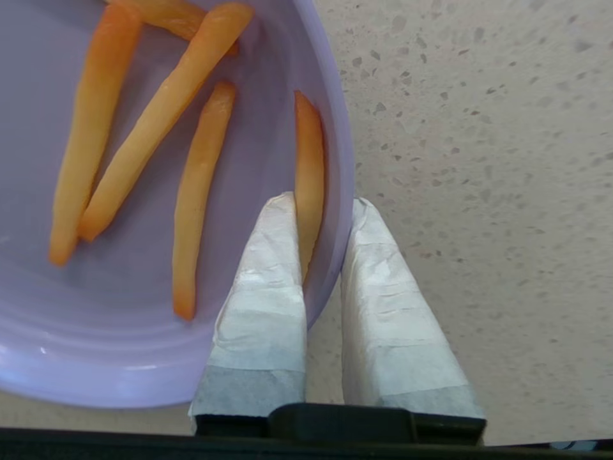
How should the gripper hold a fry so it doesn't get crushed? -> Gently, with a light squeeze.
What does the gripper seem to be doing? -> It seems to be gripping or about to grip the rim of the dish, perhaps to move it.
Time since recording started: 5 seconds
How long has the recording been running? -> The recording has been running for 5 seconds.
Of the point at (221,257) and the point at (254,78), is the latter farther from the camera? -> No
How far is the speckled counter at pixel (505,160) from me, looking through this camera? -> Roughly 14.7 cm
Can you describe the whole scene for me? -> A purple dish holding several golden, fry-like sticks rests on a pale speckled surface. A gripper with two fingers wrapped in white material reaches in at the dish's right edge, with one finger over the inside and the other outside the rim.
